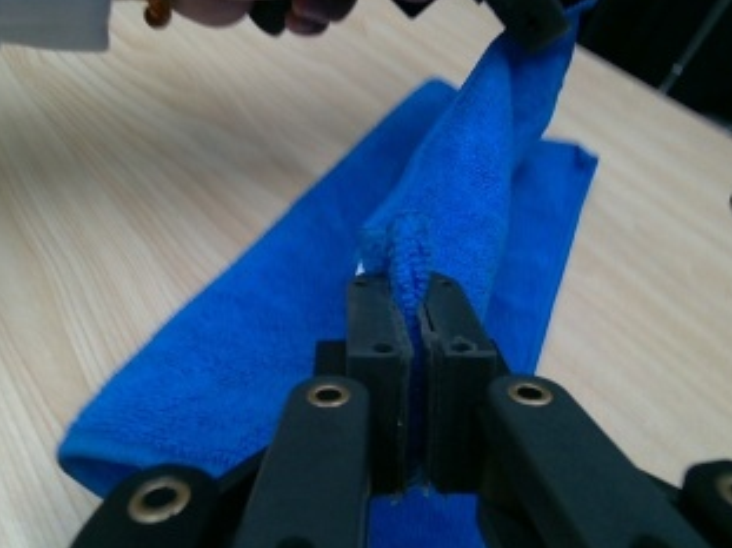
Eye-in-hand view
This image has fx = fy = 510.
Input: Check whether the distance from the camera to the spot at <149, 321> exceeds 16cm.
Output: yes
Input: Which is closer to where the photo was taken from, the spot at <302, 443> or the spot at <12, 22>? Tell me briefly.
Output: The spot at <302, 443>, by the look of it.
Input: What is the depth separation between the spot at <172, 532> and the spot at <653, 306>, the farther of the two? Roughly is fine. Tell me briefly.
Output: Around 21cm, I think.
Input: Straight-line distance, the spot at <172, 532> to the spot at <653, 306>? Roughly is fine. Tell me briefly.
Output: Somewhere around 27cm.
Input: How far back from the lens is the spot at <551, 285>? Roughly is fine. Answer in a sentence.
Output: Its depth is about 26cm.
